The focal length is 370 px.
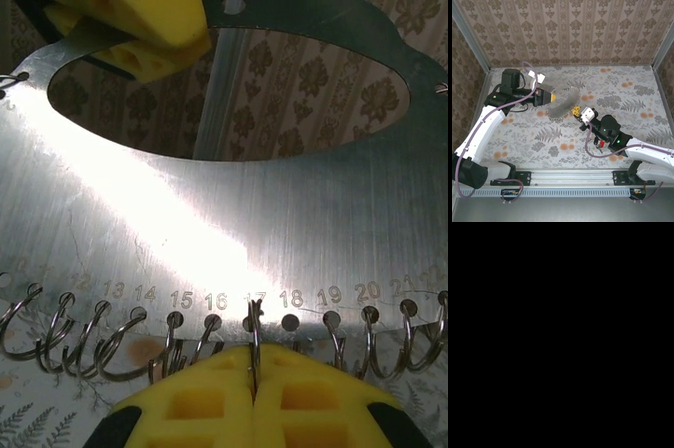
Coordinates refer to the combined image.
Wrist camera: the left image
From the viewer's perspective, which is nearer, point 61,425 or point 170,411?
point 170,411

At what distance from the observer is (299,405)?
7.0 centimetres

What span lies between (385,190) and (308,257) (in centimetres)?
3.1

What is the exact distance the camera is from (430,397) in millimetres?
435

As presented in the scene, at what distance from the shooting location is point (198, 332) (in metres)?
0.093

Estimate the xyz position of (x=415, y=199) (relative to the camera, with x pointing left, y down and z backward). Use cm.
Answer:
(-5.5, -0.7, -10.1)

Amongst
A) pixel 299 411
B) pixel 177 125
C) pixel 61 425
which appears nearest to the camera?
pixel 299 411

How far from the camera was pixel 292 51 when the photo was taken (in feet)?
2.296

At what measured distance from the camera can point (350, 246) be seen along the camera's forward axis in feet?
0.319

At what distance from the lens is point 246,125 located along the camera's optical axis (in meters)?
0.813

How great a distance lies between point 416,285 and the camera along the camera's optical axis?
0.092 meters

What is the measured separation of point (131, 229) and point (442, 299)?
84mm

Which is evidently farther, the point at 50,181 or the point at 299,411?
the point at 50,181

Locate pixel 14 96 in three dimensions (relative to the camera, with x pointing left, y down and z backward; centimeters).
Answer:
(6.7, -4.1, -12.1)

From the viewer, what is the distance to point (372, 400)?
62 millimetres

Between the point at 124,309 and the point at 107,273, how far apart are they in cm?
1.1

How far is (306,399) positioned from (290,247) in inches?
1.57

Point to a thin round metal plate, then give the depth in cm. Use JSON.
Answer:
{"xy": [228, 215], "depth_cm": 10.3}
